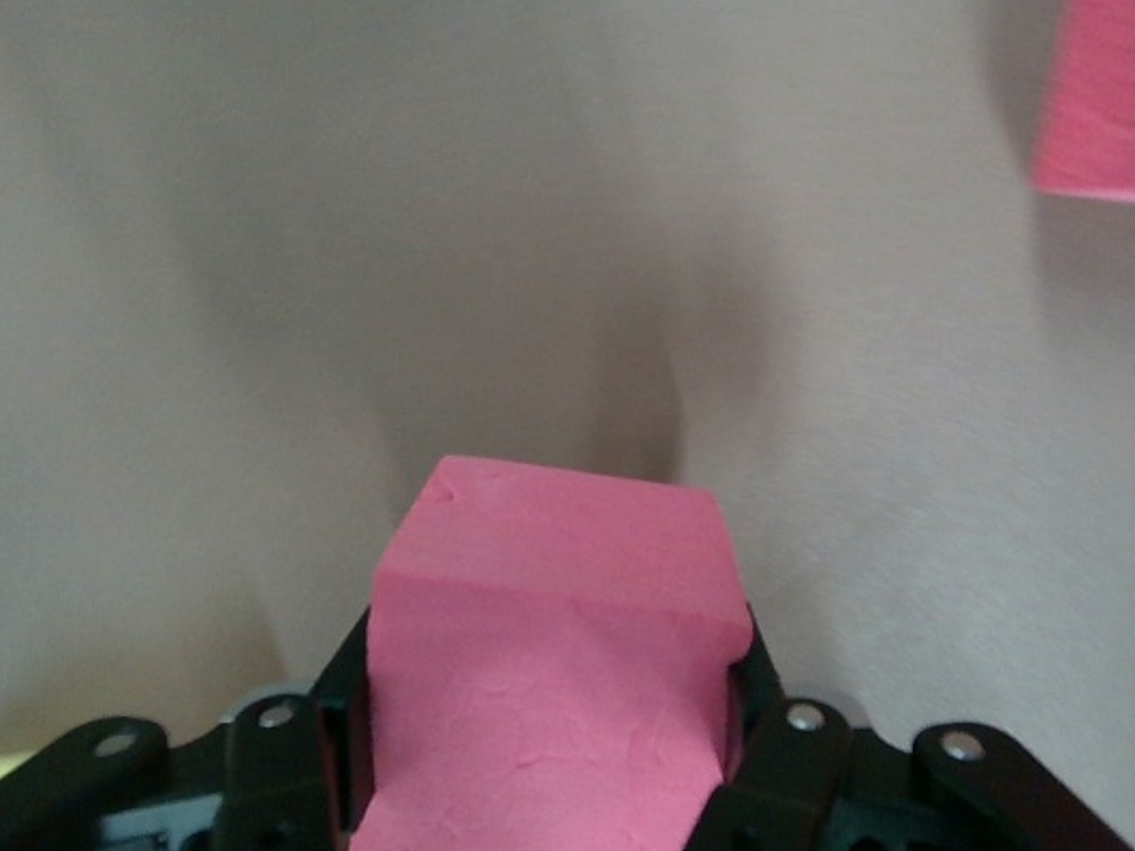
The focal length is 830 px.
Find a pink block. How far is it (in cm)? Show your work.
Location: (558, 623)
Opposite edges: (369, 655), (727, 683)
Size in pixels = √((727 − 369)² + (683 − 655)²) = 359 px
Real size ≈ 5.4 cm
Depth = focal length × real size ÷ size in pixels = 830 × 5.4 ÷ 359 = 12.5 cm
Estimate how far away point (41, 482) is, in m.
0.230
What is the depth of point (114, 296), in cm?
21.6
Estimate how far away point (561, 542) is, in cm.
13.9
